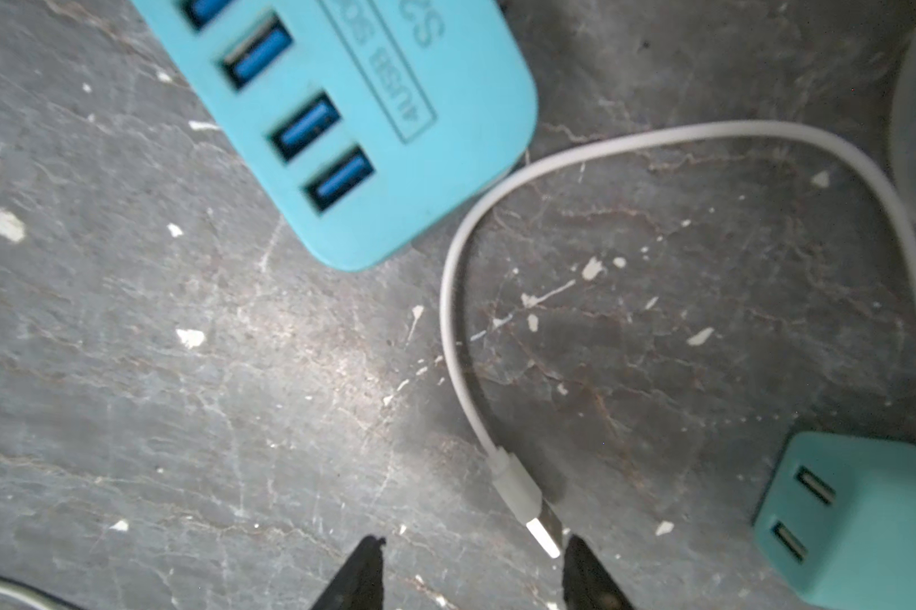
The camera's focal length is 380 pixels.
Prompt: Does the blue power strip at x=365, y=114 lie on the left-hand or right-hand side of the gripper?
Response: left

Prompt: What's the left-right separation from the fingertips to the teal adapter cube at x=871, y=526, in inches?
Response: 3.8 inches right

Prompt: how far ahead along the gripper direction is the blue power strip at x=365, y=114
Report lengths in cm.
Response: 1.2 centimeters

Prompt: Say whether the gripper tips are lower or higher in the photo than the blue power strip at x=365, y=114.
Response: lower

